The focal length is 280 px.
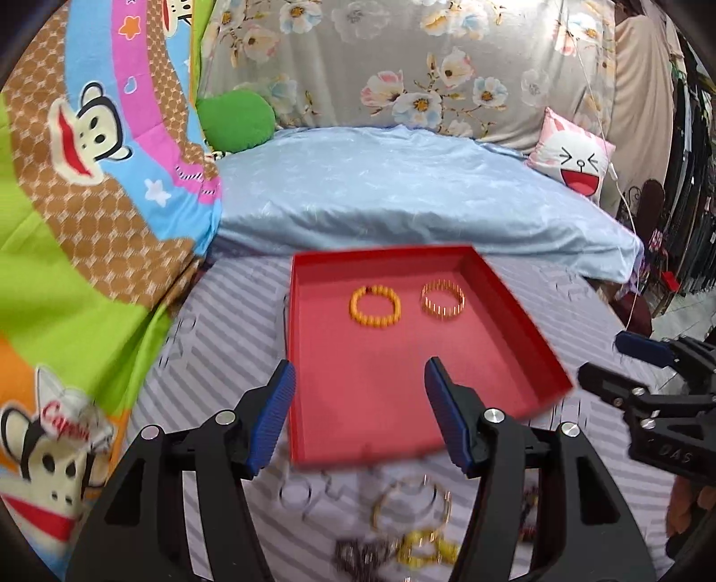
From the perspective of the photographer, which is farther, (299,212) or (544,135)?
(544,135)

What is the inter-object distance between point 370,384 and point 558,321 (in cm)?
27.8

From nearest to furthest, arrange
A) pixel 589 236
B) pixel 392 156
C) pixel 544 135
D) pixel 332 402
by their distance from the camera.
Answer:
pixel 332 402 < pixel 589 236 < pixel 392 156 < pixel 544 135

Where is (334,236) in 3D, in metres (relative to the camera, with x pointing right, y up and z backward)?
(-0.042, 0.096, -0.472)

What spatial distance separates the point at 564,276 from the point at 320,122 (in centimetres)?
106.5

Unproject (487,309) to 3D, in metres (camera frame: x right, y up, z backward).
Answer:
(0.163, -0.023, -0.319)

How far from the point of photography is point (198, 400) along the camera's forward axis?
0.715ft

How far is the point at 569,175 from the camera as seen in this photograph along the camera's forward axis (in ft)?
2.644

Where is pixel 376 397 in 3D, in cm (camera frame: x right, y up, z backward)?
(1.6, -9.6, -23.5)

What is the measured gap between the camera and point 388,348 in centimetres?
28.0

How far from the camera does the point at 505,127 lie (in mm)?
971

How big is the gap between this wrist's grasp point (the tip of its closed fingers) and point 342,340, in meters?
0.157

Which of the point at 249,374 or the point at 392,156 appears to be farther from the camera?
the point at 392,156

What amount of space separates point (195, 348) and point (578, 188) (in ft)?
4.305

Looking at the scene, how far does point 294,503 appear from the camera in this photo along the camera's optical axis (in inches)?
6.29

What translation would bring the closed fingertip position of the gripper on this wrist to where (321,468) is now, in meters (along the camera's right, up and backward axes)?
(-0.028, -0.102, -0.050)

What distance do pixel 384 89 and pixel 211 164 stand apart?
76.8cm

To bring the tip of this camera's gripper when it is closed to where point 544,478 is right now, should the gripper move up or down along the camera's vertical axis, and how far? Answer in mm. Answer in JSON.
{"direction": "down", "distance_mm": 20}

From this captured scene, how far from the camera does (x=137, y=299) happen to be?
10.29 inches

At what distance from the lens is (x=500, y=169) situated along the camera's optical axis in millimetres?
796

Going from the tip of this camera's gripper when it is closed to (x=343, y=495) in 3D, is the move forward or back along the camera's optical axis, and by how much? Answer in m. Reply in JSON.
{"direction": "forward", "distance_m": 0.038}

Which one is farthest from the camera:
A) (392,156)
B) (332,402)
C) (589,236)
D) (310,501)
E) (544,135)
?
(544,135)

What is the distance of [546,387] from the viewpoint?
0.704 feet

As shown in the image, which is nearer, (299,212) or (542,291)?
(542,291)

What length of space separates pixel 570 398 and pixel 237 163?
0.905 m

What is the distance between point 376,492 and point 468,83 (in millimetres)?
1320

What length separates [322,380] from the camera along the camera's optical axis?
248 mm
